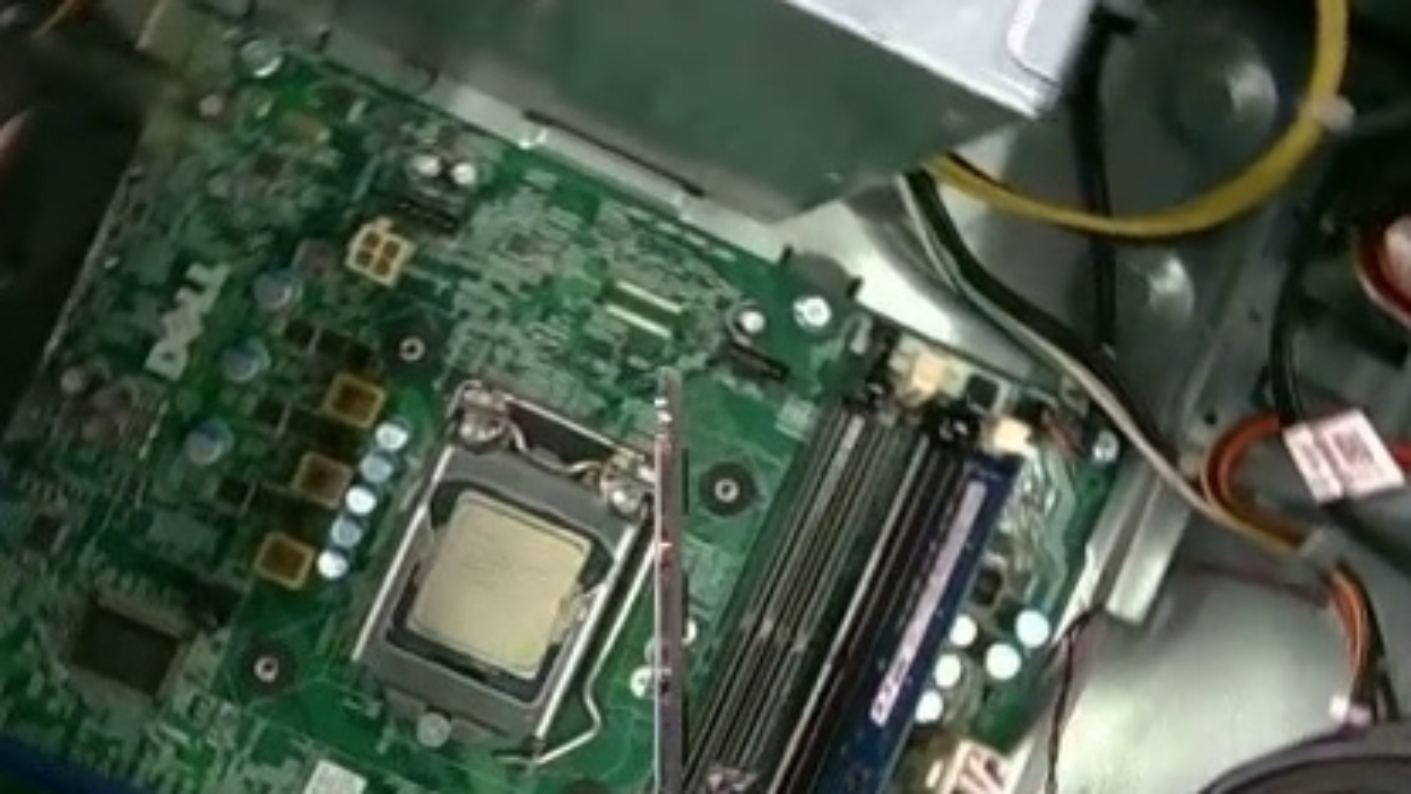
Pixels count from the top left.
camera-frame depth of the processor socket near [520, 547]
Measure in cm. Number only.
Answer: 28.7
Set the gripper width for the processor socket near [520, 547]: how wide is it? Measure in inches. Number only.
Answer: 1.9
